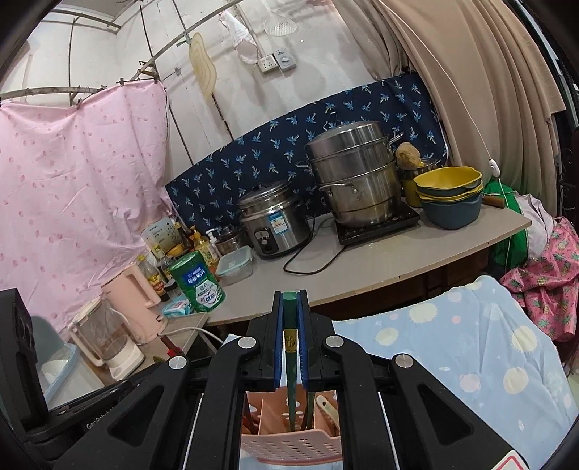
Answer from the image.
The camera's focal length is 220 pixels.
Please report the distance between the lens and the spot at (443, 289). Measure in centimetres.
Roughly 61.6 cm
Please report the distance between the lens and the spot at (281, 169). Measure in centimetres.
Roughly 99.4 cm
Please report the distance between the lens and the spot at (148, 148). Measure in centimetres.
Roughly 92.8 cm
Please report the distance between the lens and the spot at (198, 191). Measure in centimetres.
Roughly 110.4 cm
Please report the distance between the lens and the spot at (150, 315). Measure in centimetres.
Roughly 59.4 cm
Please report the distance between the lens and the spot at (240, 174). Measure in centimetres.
Roughly 103.1 cm
